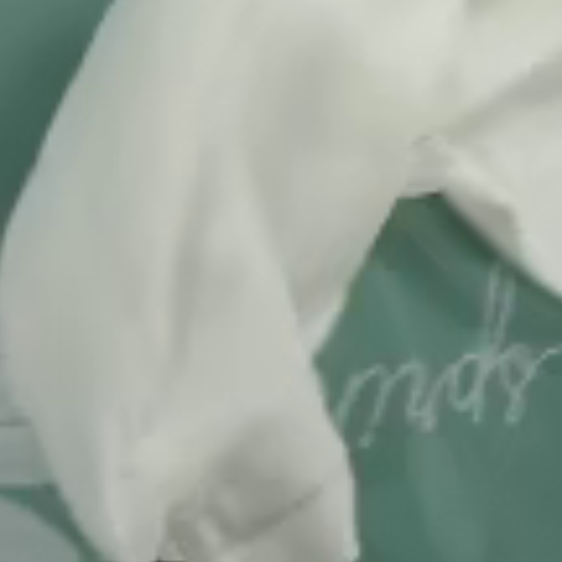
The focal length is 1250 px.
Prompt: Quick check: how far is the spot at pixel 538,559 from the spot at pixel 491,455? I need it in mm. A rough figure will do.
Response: 33 mm

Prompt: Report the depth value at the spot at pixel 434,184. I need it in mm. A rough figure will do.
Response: 326 mm

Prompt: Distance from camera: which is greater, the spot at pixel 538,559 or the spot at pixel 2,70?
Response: the spot at pixel 538,559

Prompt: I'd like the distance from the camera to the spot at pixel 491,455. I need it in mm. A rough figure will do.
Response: 335 mm

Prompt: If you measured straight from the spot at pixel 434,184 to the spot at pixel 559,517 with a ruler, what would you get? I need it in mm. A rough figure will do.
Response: 99 mm

